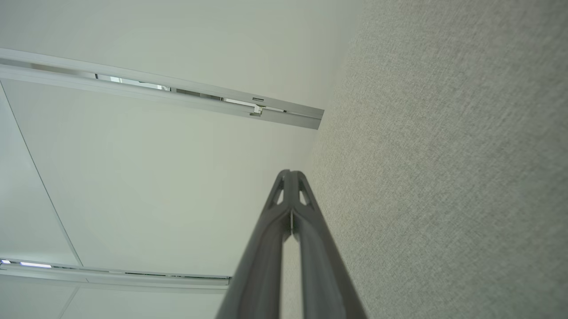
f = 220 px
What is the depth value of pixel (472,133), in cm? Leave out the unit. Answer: 13.4
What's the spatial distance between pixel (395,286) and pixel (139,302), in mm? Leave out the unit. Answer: 1067
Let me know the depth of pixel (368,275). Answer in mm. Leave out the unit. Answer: 215
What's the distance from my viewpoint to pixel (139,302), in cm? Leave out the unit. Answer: 85.8
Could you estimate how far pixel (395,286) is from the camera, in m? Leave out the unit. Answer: 0.180
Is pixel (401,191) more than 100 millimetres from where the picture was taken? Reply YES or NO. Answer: YES
